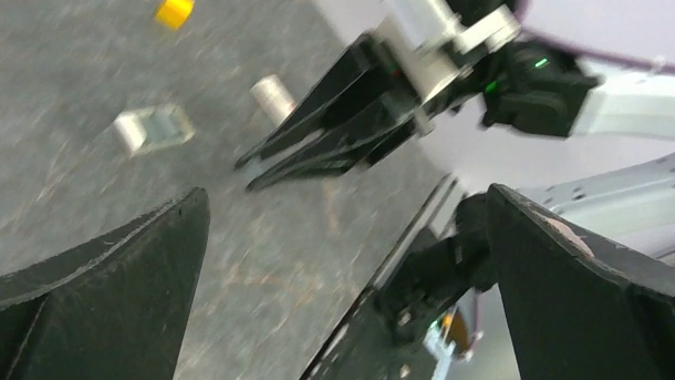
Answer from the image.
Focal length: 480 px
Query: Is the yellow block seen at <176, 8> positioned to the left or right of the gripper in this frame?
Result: Left.
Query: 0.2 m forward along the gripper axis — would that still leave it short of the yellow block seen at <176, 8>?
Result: Yes.
